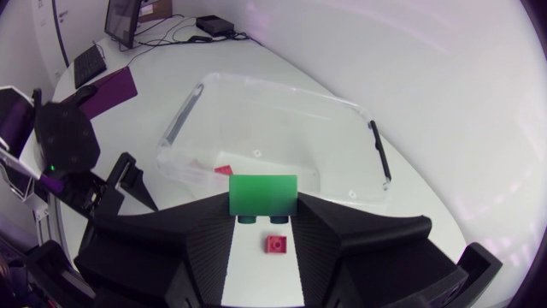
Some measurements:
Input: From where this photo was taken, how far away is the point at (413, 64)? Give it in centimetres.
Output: 37.9cm
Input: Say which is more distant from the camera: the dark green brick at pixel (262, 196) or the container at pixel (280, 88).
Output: the container
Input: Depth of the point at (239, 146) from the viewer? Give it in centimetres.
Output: 41.1cm
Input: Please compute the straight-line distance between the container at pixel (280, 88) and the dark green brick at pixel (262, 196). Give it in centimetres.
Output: 24.9cm
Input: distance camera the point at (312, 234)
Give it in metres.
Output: 0.067m
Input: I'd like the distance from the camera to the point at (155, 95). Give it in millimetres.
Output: 502mm
